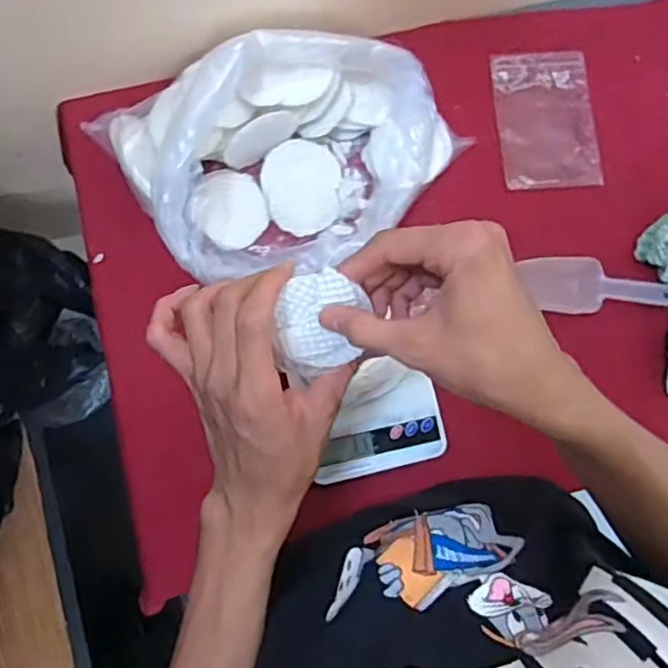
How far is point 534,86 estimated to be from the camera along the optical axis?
27.32 inches

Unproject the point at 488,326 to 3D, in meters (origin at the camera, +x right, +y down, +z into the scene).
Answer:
(0.076, -0.004, 0.322)

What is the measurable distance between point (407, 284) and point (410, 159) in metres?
0.260

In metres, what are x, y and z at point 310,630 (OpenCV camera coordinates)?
(-0.014, 0.180, 0.399)

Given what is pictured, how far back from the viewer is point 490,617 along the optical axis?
362mm

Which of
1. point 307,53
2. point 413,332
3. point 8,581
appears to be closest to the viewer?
point 413,332

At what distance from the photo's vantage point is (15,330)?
81.2cm

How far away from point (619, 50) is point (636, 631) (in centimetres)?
63.5

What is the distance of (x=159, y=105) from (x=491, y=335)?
1.432ft

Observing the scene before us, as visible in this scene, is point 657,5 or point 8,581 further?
point 8,581

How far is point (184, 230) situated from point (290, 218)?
113mm

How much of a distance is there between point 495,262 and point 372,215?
321mm

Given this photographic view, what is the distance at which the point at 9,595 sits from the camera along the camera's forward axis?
778mm

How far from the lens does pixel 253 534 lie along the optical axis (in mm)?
400

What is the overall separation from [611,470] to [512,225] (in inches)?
13.75

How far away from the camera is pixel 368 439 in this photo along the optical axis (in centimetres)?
60.2

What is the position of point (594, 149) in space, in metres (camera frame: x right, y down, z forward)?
(0.267, -0.189, 0.671)

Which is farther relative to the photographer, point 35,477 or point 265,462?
point 35,477

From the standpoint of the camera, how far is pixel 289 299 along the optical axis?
0.384 metres

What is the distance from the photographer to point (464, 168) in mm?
675

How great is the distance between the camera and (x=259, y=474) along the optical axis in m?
0.392

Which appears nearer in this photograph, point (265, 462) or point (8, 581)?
point (265, 462)

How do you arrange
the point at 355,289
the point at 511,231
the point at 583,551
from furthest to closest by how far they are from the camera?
the point at 511,231 > the point at 583,551 > the point at 355,289
